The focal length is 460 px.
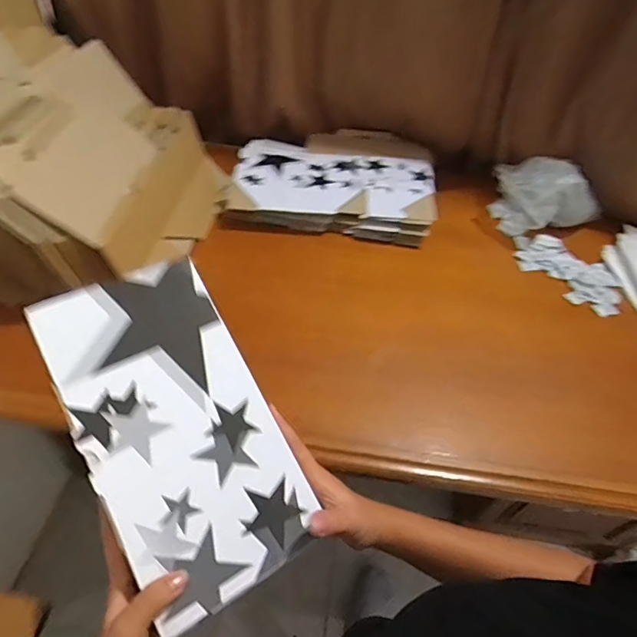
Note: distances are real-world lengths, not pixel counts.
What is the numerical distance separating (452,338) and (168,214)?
57.6 centimetres

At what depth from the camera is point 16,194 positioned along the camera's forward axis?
25.73 inches

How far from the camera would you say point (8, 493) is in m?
0.670

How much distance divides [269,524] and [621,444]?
0.612 m

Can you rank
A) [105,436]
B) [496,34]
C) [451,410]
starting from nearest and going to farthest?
[105,436]
[451,410]
[496,34]

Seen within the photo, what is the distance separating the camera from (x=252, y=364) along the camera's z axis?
0.769m

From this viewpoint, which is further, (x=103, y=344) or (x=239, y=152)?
(x=239, y=152)

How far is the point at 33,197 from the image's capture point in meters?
0.665

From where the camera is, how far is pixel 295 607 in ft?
4.084

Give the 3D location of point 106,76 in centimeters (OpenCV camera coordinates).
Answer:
(-40.0, -45.7, 87.1)

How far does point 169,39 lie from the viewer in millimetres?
1010

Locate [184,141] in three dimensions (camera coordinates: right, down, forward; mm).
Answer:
(-270, -357, 931)

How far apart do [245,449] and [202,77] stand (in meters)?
0.972

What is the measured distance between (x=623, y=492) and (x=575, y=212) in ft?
1.967

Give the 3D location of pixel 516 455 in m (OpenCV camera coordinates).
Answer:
(0.300, 0.207, 0.698)

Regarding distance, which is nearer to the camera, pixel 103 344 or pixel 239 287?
pixel 103 344

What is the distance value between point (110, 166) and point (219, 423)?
0.567m

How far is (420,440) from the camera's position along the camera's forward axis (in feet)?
2.361

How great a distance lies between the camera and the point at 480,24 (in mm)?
968

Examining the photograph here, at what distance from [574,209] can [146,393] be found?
38.08 inches

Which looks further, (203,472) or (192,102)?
(192,102)

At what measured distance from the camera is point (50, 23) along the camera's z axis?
3.351ft

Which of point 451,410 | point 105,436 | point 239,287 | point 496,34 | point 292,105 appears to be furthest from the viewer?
point 292,105
